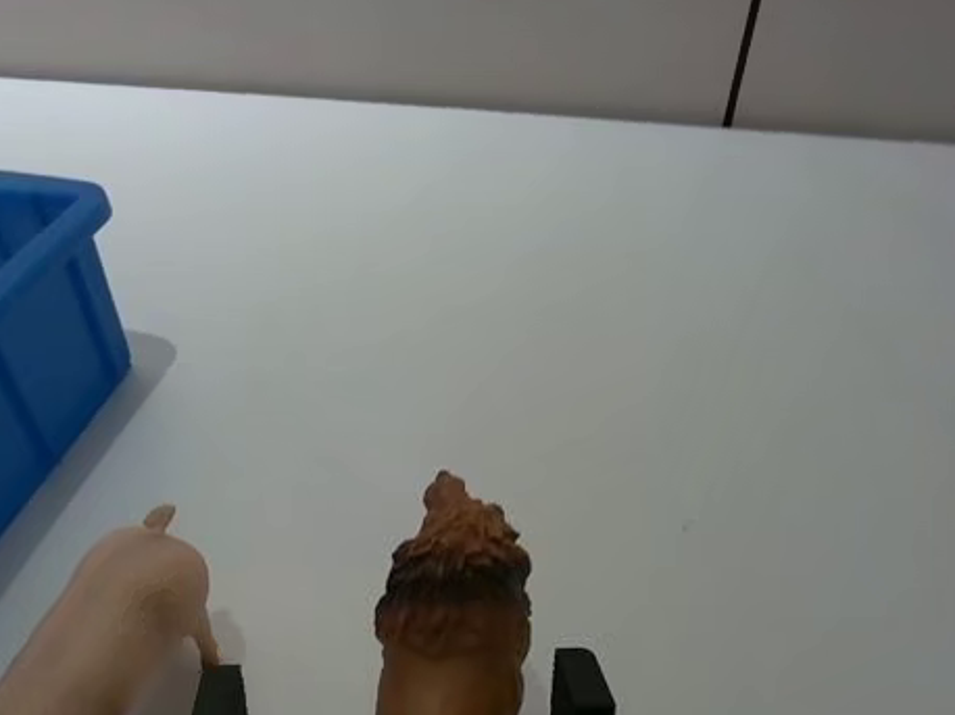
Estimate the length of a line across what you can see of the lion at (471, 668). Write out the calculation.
True span ≈ 2.8 cm
Opposite edges: (382, 660), (521, 673)
Apparent span = √((521 − 382)² + (673 − 660)²) = 140 px
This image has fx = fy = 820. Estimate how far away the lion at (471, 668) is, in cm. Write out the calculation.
Depth = focal length × true span ÷ apparent span = 820 × 2.8 ÷ 140 = 16.4 cm
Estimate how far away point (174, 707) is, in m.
0.226
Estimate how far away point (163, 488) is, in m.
0.284
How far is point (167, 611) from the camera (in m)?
0.197
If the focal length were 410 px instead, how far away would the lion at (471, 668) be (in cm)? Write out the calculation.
Depth = focal length × true span ÷ apparent span = 410 × 2.8 ÷ 140 = 8.2 cm
